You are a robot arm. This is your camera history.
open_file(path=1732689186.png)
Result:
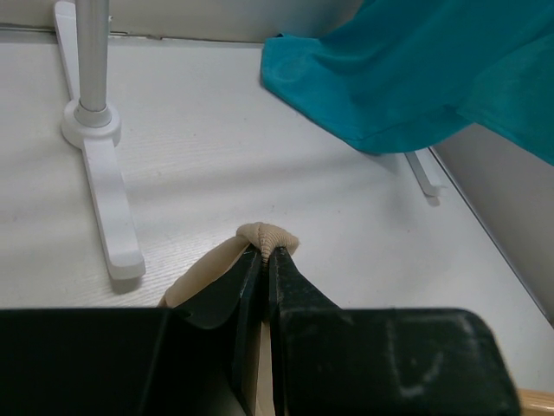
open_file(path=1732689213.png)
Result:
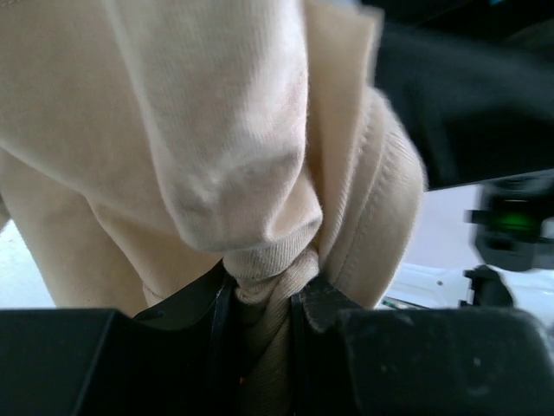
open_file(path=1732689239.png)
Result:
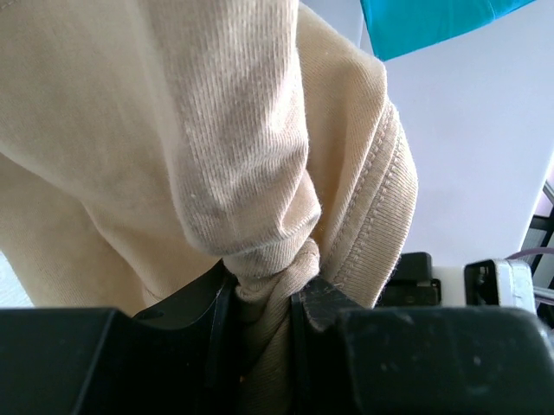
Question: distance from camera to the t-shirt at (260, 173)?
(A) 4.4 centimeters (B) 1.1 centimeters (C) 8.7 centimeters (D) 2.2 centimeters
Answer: C

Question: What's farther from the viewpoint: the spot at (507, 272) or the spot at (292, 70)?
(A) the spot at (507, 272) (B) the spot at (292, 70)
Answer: A

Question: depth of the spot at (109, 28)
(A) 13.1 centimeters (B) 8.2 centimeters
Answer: A

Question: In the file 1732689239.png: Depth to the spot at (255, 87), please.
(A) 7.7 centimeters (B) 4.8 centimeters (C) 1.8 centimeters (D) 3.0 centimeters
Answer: A

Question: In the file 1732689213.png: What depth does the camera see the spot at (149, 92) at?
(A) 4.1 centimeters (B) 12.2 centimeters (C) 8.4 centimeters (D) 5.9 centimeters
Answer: C

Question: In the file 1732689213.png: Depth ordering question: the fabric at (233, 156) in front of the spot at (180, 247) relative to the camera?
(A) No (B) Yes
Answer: B

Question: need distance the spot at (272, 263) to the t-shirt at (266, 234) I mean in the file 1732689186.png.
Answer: 1.9 centimeters.

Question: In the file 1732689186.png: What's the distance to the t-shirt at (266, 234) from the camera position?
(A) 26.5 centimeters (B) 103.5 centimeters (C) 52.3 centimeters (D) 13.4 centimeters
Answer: D

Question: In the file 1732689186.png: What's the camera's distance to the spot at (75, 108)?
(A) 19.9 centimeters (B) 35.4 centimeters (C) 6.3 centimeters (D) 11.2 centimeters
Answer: B

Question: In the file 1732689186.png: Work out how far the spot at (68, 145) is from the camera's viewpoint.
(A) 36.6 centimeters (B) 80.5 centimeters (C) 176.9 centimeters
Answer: A

